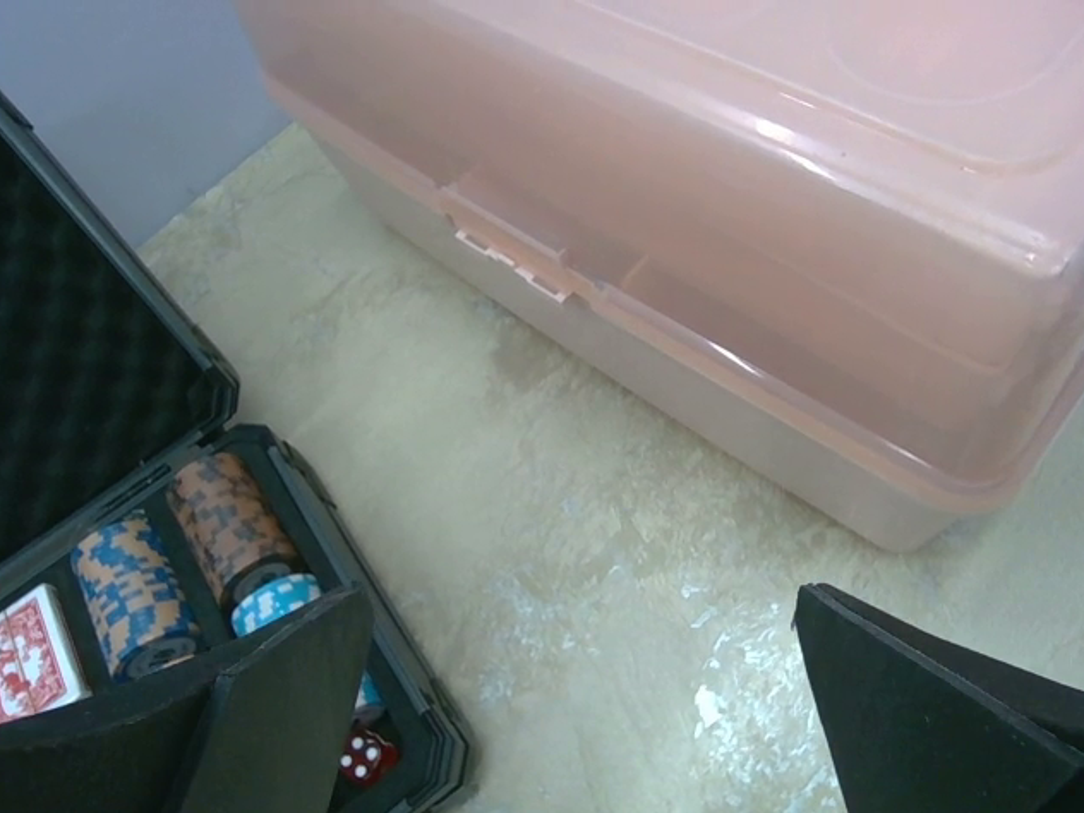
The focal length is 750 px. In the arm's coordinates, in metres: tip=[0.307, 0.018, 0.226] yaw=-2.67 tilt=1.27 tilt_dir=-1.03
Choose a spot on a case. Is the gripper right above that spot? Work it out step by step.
Case: at (48, 390)
Going straight down, the gripper lands at: (688, 741)
Error right in the image ~ -0.295 m
Error up in the image ~ 0.158 m
Image right, in the arm's axes = (cos(yaw), sin(yaw)) = (cos(-2.67), sin(-2.67)) = (-0.891, -0.454)
Image up, in the arm's axes = (-sin(yaw), cos(yaw)) = (0.454, -0.891)
Move = error right * image right + error up * image up = -0.295 * (-0.891, -0.454) + 0.158 * (0.454, -0.891) = (0.335, -0.007) m
New position = tip + move = (0.307, 0.018) + (0.335, -0.007) = (0.642, 0.011) m
Length of the move = sqrt(0.335**2 + (-0.007)**2) = 0.335 m
Lined up (within 0.02 m)? 0.335 >= 0.02, so no
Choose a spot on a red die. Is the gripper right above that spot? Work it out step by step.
Red die: at (371, 755)
Going straight down, the gripper lands at: (688, 741)
Error right in the image ~ -0.123 m
Error up in the image ~ -0.007 m
Image right, in the arm's axes = (cos(yaw), sin(yaw)) = (cos(-2.67), sin(-2.67)) = (-0.891, -0.454)
Image up, in the arm's axes = (-sin(yaw), cos(yaw)) = (0.454, -0.891)
Move = error right * image right + error up * image up = -0.123 * (-0.891, -0.454) + (-0.007) * (0.454, -0.891) = (0.106, 0.062) m
New position = tip + move = (0.307, 0.018) + (0.106, 0.062) = (0.413, 0.080) m
Length of the move = sqrt(0.106**2 + 0.062**2) = 0.123 m
Lined up (within 0.02 m)? 0.123 >= 0.02, so no
